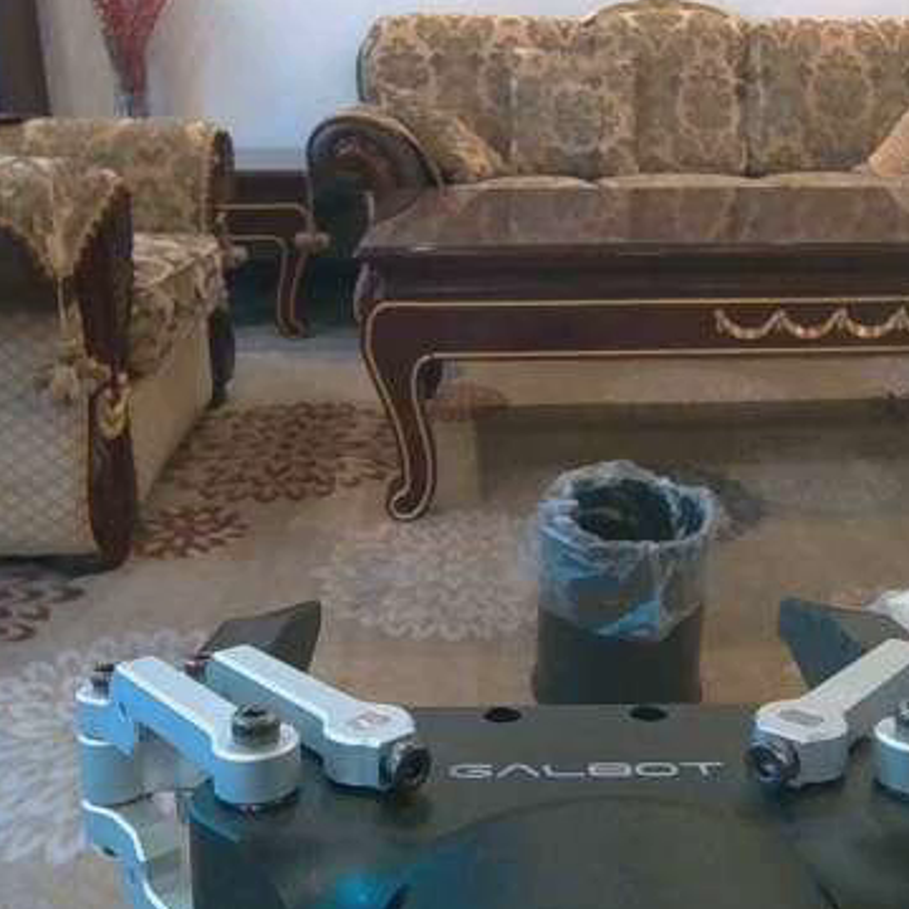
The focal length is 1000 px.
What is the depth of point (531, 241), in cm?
168.3
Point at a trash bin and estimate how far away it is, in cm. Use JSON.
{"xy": [602, 637], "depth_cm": 119.9}
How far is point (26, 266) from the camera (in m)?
1.320
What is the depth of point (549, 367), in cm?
257.6
